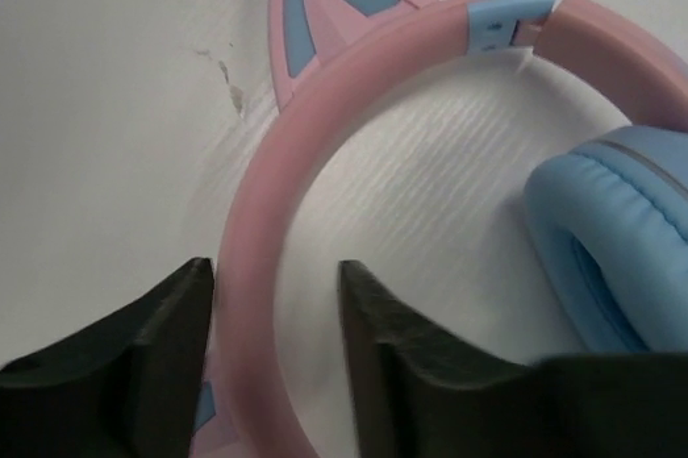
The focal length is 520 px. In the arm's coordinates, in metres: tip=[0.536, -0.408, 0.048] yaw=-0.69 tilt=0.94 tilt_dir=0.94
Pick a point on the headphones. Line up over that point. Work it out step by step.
Headphones: at (620, 208)
Where the gripper would land: (274, 268)
Offset right in the picture ≈ 0.075 m
Offset up in the picture ≈ 0.014 m
Picture right, in the arm's axes = (cos(yaw), sin(yaw)) = (cos(-0.69), sin(-0.69)) = (0.771, -0.637)
Picture up, in the arm's axes = (-sin(yaw), cos(yaw)) = (0.637, 0.771)
Move = offset right × picture right + offset up × picture up = 0.075 × (0.771, -0.637) + 0.014 × (0.637, 0.771) = (0.067, -0.037) m
Goal = tip + move = (0.536, -0.408) + (0.067, -0.037) = (0.603, -0.445) m
Distance to move = √(0.067² + (-0.037)²) = 0.077 m
Lined up already (within 0.02 m)? 0.077 ≥ 0.02, so no
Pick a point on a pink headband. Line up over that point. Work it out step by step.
Pink headband: at (367, 53)
Where the gripper would land: (274, 268)
Offset right in the picture ≈ 0.027 m
Offset up in the picture ≈ 0.059 m
Picture right, in the arm's axes = (cos(yaw), sin(yaw)) = (cos(-0.69), sin(-0.69)) = (0.771, -0.637)
Picture up, in the arm's axes = (-sin(yaw), cos(yaw)) = (0.637, 0.771)
Move = offset right × picture right + offset up × picture up = 0.027 × (0.771, -0.637) + 0.059 × (0.637, 0.771) = (0.058, 0.028) m
Goal = tip + move = (0.536, -0.408) + (0.058, 0.028) = (0.594, -0.380) m
Distance to move = √(0.058² + 0.028²) = 0.064 m
Lined up already (within 0.02 m)? 0.064 ≥ 0.02, so no
